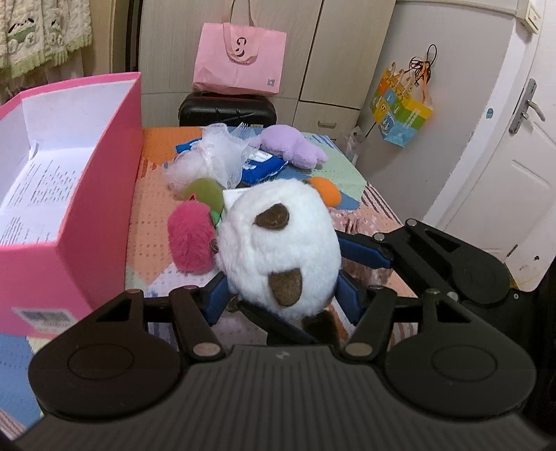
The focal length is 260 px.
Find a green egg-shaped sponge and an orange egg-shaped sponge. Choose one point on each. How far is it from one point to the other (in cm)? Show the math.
Green egg-shaped sponge: at (205, 190), depth: about 23.0 cm
Orange egg-shaped sponge: at (330, 194), depth: about 27.7 cm
Gap in the image plane: about 12.3 cm
Depth gap = 27.7 - 23.0 = 4.7 cm
Distance = sqrt(gap in the image plane^2 + depth gap^2) = sqrt(12.3^2 + 4.7^2) = 13.2 cm
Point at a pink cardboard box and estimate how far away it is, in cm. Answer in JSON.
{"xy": [72, 136], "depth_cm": 26.9}
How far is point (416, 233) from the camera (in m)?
0.149
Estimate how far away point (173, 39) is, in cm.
75.7
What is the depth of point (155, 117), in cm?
95.8
